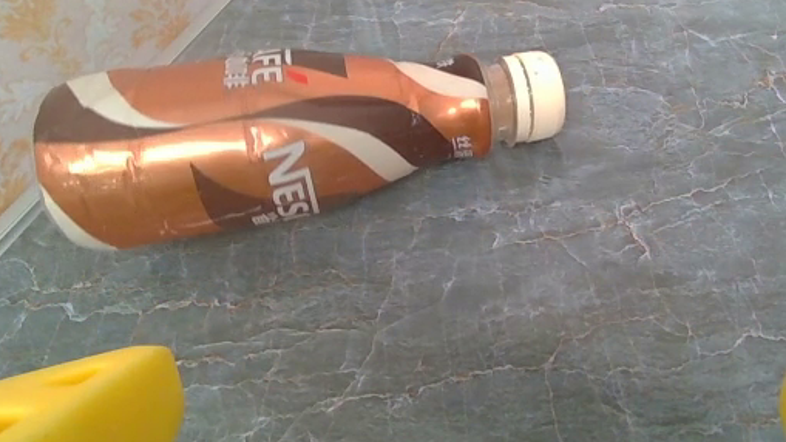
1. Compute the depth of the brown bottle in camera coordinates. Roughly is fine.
~18 centimeters.
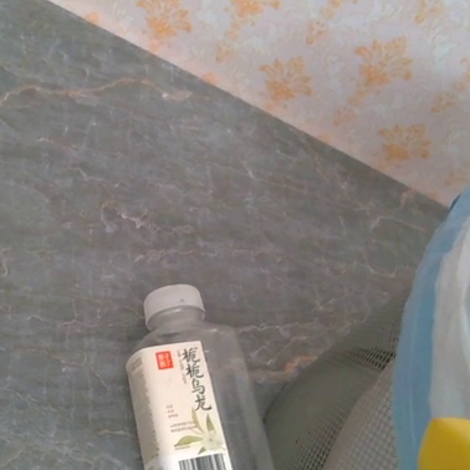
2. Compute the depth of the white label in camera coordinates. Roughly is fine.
~27 centimeters.
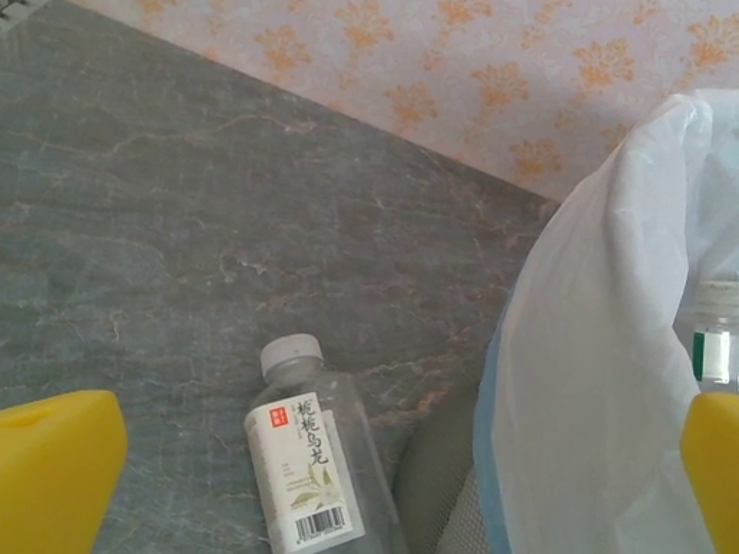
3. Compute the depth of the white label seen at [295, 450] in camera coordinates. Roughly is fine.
~32 centimeters.
